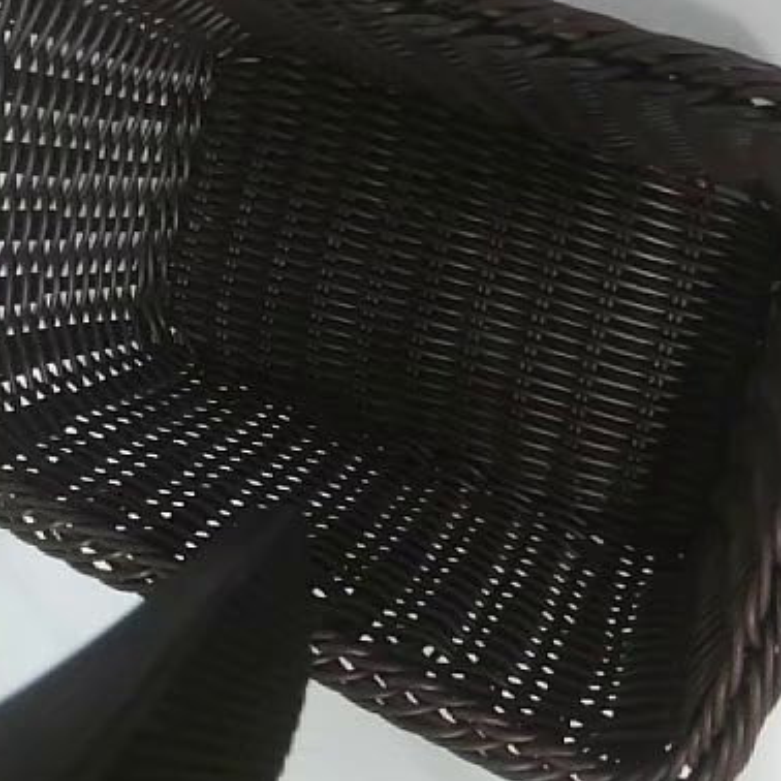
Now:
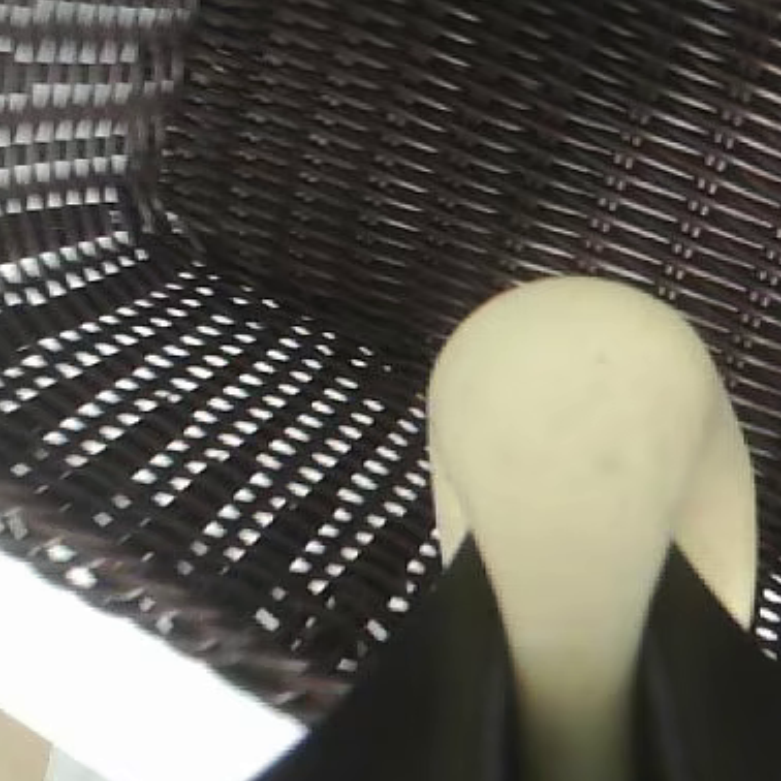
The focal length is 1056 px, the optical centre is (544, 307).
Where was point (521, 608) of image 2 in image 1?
moved
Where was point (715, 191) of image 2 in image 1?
[556, 274]
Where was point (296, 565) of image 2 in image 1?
hidden
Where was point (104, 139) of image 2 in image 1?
[123, 273]
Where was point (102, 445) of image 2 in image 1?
[121, 481]
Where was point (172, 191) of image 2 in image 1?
[173, 310]
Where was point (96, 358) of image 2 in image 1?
[117, 427]
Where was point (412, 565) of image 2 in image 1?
[348, 554]
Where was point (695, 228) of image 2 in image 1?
[545, 302]
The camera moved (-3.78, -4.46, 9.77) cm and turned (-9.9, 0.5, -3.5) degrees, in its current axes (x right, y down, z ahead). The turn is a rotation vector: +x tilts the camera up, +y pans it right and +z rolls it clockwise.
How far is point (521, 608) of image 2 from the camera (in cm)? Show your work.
Match in image 1: it moved, so can't triangulate
Estimated depth ≈ 9.1 cm
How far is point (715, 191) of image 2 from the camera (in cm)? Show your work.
Match in image 1: (556, 274)
Lens distortion: small
With the camera's turn undone = (556, 274) rotated by (9.9, -0.5, 3.5) degrees = (555, 89)
Parallax in x = 555 - 715 = -160 px
Pixels from centre = 555 - 544 = 11 px
Depth = (focal length * move right - pixels from centre * move ahead) / parallax = (1056 * (-3.78) - 11 * 9.77) / (-160) = (-3991.68 - 107.47) / (-160) = -4099.15 / (-160) = 25.6 cm
